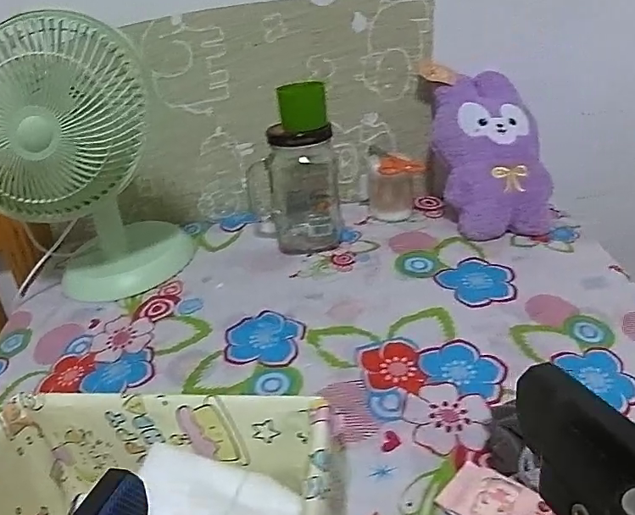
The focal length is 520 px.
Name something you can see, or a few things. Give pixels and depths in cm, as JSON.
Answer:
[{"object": "small jar", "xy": [392, 188], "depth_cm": 63.2}, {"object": "folded white cloth", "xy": [220, 514], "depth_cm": 21.8}, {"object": "green desk fan", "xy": [53, 133], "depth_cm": 42.2}, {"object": "pale yellow fabric basket", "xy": [181, 440], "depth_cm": 26.6}]

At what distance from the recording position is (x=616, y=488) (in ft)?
0.197

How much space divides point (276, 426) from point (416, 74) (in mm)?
536

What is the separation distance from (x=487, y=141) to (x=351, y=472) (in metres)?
0.419

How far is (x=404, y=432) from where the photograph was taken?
1.140 ft

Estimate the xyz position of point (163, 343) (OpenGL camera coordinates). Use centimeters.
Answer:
(-14.6, -7.8, -47.4)

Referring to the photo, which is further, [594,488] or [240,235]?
[240,235]

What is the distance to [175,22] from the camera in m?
0.599

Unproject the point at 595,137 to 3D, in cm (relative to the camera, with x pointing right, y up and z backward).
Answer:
(41.1, 19.3, -69.3)

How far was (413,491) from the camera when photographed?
0.993 ft

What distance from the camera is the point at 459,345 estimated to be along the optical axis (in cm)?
42.6

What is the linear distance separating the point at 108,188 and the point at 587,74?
2.100 ft

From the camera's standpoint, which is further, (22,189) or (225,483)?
(22,189)

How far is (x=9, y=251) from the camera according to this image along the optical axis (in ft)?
2.216

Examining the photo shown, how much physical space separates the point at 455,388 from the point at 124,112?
377 millimetres

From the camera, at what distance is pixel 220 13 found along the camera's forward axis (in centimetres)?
59.9

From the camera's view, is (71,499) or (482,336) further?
(482,336)

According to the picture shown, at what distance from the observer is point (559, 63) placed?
2.107ft
